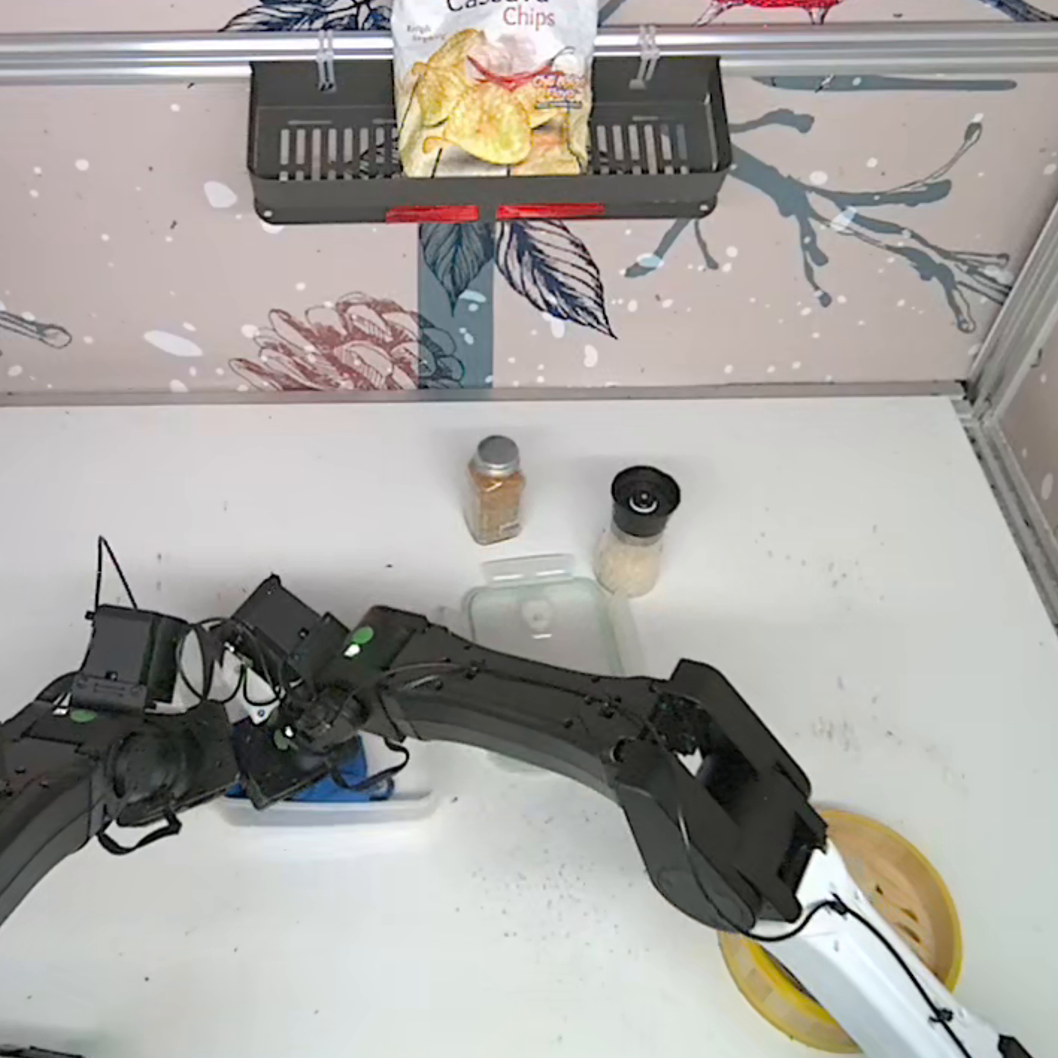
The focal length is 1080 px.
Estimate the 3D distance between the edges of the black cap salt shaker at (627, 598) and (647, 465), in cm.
13.6
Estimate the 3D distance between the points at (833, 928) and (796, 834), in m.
0.057
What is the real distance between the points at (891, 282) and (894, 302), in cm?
3.7
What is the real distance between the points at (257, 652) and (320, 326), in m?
0.544
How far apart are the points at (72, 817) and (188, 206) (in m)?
0.687
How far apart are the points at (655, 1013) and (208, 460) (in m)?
0.705
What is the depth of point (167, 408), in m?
1.245
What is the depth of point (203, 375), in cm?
125.7
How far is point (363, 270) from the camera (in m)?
1.166
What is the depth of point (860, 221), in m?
1.142
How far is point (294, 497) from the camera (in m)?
1.134
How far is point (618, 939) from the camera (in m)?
0.851
